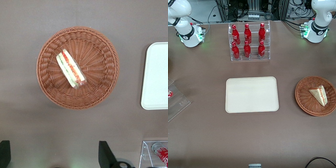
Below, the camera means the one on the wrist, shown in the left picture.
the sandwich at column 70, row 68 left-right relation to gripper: right
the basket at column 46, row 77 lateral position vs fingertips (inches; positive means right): -2.5
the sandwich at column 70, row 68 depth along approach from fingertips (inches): 13.7
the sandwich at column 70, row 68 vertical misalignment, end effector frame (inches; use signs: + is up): 3.2
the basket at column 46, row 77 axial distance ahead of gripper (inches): 16.5
